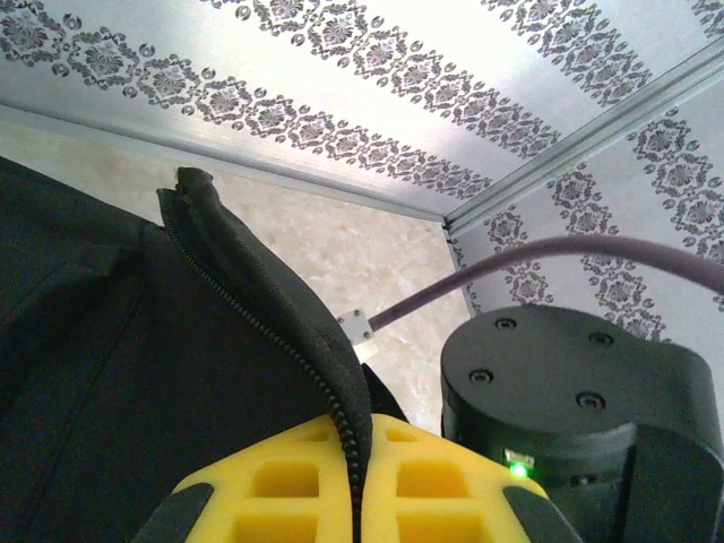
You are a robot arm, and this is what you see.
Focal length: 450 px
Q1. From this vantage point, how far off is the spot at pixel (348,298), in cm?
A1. Roughly 58.5 centimeters from the viewpoint.

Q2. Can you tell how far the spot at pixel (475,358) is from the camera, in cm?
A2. Approximately 12.8 centimeters.

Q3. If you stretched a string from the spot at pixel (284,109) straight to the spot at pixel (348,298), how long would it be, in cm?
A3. My estimate is 24.5 centimeters.

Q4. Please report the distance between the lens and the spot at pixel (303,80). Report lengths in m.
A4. It's 0.488 meters away.

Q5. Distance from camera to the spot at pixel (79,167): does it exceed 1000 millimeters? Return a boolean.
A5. false

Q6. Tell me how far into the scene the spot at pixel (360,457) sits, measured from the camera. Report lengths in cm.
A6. The spot at pixel (360,457) sits about 7.2 centimeters away.

